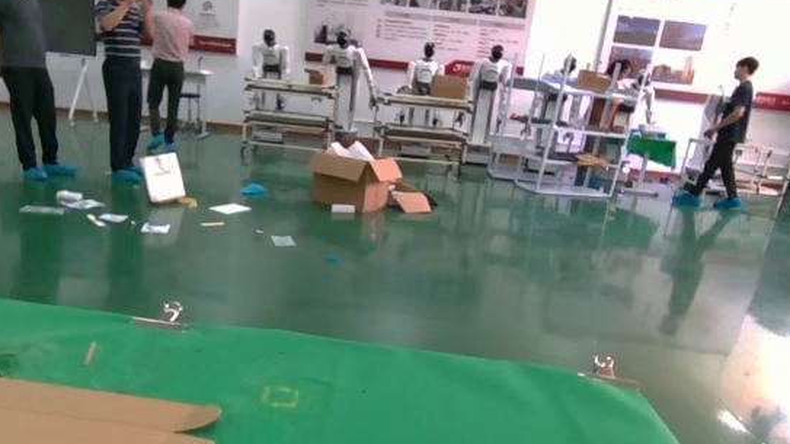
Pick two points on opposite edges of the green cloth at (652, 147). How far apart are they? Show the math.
Actual size ≈ 46.8 cm
Edge pixels: (629, 140), (676, 155)
Size in pixels = √((676 − 629)² + (155 − 140)²) = 49 px
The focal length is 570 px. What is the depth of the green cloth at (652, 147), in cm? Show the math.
Depth = focal length × actual size ÷ size in pixels = 570 × 46.8 ÷ 49 = 544.4 cm
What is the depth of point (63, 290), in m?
2.662
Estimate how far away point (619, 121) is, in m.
5.132
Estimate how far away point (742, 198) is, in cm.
565.3
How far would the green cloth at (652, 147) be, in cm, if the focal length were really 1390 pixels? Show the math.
Depth = focal length × actual size ÷ size in pixels = 1390 × 46.8 ÷ 49 = 1327.6 cm
